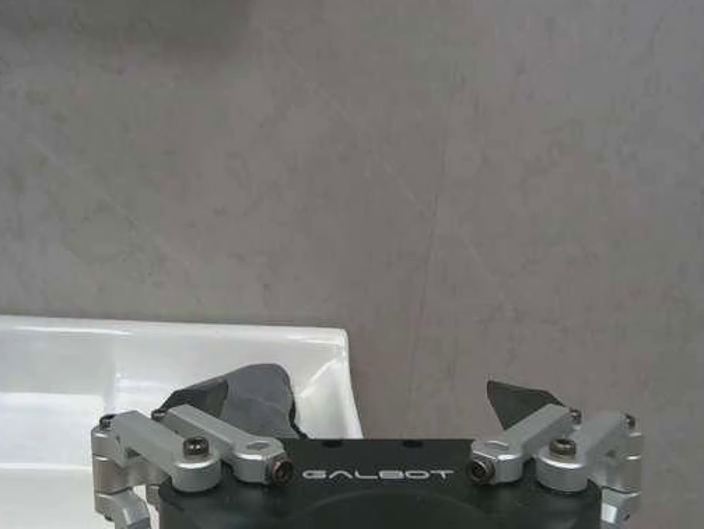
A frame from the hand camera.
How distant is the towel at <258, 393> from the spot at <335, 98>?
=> 26.3 cm
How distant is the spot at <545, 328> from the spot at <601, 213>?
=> 13.3 cm
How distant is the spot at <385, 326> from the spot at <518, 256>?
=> 15.3 cm
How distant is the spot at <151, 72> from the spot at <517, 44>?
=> 31.9 cm
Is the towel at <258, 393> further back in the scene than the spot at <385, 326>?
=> No
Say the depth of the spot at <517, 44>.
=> 48.8 cm
